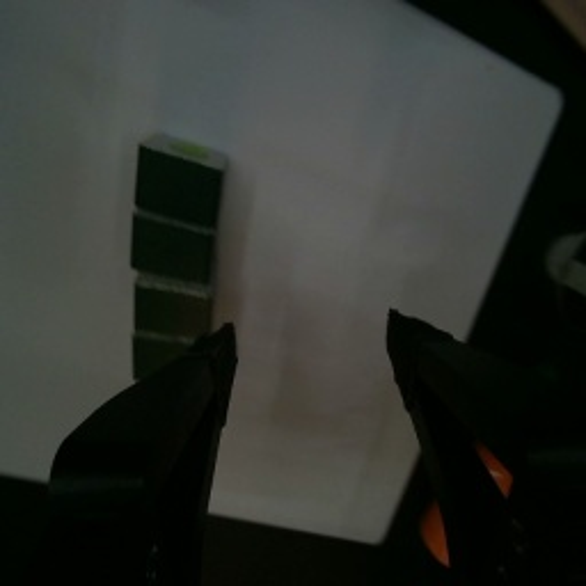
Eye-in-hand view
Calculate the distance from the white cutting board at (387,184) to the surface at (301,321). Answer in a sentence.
A string stretched from the white cutting board at (387,184) to the surface at (301,321) would measure 8.8 cm.

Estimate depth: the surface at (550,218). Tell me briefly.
The depth at the surface at (550,218) is 24.6 cm.

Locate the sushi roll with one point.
This photo doesn't show any sushi roll.

